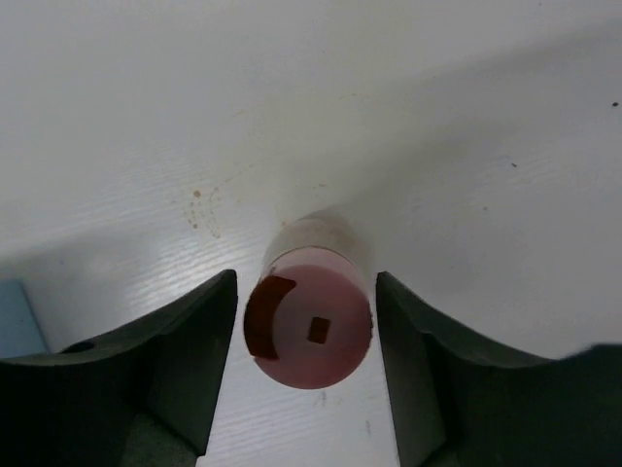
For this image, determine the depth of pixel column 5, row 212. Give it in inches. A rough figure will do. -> 9
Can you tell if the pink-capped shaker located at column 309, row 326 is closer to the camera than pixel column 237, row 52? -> Yes.
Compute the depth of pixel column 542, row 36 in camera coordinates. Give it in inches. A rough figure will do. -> 9
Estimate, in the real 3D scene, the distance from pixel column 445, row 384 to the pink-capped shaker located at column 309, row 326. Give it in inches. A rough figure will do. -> 3
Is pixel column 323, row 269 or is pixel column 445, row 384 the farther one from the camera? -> pixel column 323, row 269
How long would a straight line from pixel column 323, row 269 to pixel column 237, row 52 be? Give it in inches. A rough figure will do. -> 6
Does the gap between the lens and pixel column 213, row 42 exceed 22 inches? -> No.
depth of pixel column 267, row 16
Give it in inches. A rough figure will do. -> 9
